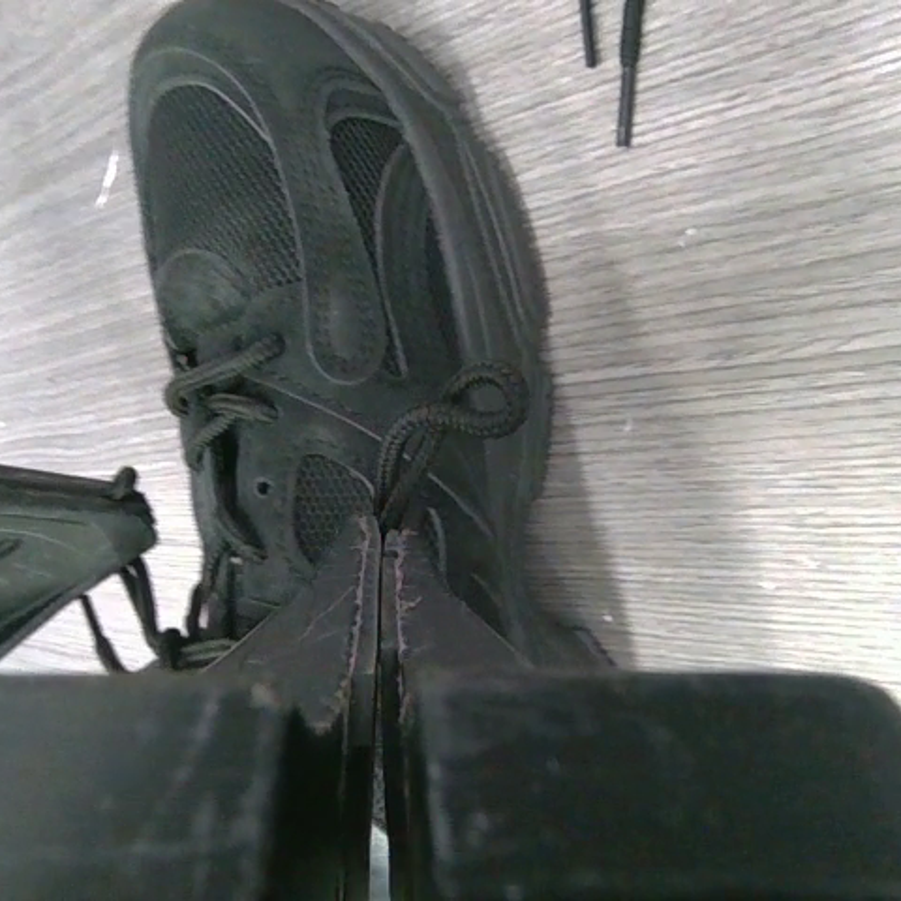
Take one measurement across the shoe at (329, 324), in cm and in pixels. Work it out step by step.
Physical size ≈ 9.6 cm
Endpoints: (165, 334), (544, 313)
Size in pixels = √((544 − 165)² + (334 − 313)²) = 380 px
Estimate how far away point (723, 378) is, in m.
0.191
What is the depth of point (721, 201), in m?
0.181
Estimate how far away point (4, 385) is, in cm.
39.0
